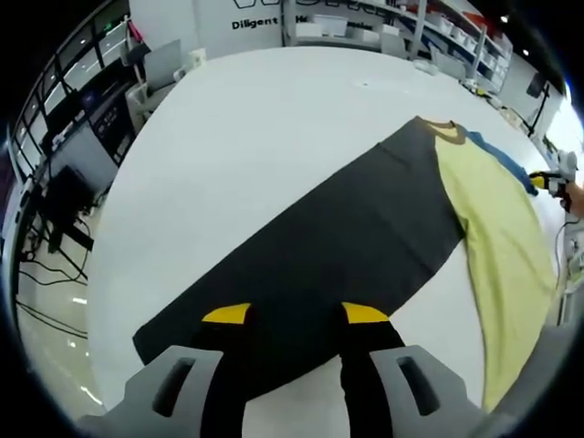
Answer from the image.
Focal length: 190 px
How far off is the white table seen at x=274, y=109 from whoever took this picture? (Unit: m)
0.260m
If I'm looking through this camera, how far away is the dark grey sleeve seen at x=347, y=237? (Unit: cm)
15.2cm
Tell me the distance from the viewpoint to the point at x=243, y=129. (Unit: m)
0.234m
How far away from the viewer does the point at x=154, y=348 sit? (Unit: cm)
10.1cm
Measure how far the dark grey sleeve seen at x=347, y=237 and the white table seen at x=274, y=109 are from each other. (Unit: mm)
222mm
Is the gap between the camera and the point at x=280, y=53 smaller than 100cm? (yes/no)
Yes
